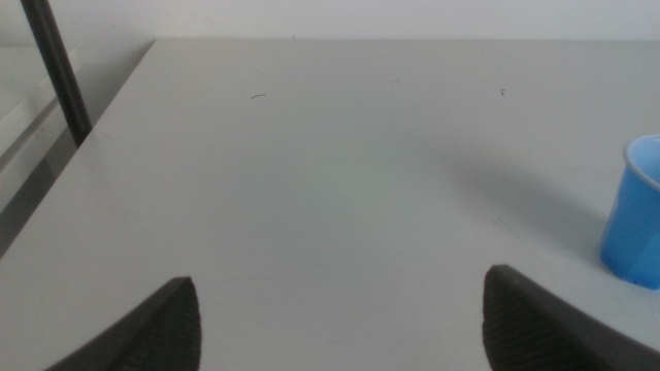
Where do I need to move, side to side and up and down, to be pointing at the dark vertical pole?
(A) left by 23.1 cm, up by 1.8 cm
(B) right by 23.1 cm, up by 1.8 cm
(A)
Check whether the cup sits less than 13 cm away from the jaw tips.
(A) Yes
(B) No
(B)
What's the along-axis gap between the gripper tips and the dark vertical pole?
(A) 21.2 cm
(B) 30.5 cm
(B)
